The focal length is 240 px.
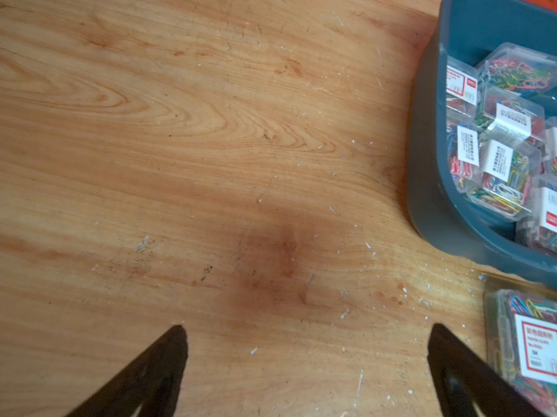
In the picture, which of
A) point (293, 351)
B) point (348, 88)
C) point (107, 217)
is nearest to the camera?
point (293, 351)

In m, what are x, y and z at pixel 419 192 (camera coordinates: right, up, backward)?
(0.105, 0.011, -0.167)

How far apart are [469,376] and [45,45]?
0.358 metres

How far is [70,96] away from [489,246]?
32.2cm

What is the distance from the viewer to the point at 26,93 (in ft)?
0.717

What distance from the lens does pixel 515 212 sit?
0.184 m

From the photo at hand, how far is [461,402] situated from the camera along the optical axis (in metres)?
0.073

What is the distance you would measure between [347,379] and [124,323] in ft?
0.486

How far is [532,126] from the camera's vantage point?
7.85 inches

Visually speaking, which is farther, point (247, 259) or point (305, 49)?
point (305, 49)

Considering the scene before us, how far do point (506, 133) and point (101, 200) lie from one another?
0.345 meters

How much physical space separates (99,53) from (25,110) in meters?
0.073

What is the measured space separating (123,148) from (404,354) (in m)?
0.258

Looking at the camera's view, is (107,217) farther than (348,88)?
No

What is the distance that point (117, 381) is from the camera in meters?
0.075

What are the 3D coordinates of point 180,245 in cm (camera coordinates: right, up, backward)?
(-6.9, -2.5, -18.5)

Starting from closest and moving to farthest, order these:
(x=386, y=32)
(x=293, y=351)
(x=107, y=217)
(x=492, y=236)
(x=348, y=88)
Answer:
(x=492, y=236)
(x=293, y=351)
(x=107, y=217)
(x=348, y=88)
(x=386, y=32)

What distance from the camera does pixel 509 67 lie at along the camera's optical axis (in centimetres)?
21.0

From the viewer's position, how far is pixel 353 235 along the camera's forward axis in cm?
19.2

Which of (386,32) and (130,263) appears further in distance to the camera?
(386,32)

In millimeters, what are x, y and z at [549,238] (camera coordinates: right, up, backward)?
(222, -24, -173)

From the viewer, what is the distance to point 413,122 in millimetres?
206

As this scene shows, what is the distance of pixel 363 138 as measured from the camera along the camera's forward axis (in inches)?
8.73
